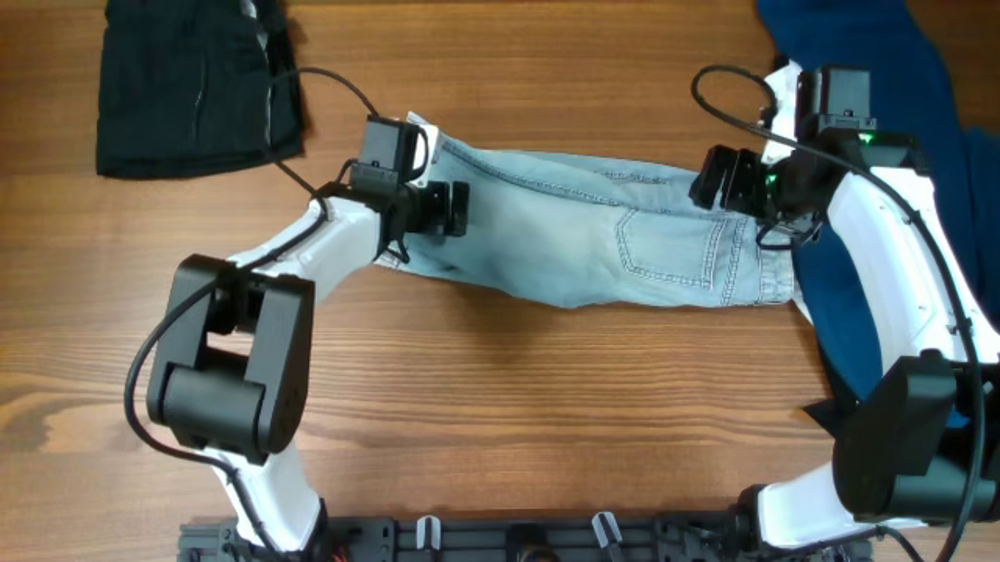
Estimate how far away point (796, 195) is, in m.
0.665
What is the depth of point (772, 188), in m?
0.699
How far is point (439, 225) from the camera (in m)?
0.852
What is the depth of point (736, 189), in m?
0.738
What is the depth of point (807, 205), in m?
0.660
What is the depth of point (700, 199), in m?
0.760
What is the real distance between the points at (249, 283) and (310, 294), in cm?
5.0
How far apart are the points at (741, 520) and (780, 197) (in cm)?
31.9
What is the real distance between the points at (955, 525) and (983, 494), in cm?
3.4
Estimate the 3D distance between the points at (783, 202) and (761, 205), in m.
0.039
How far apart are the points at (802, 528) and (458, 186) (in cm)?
51.8
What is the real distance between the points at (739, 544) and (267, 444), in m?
0.485
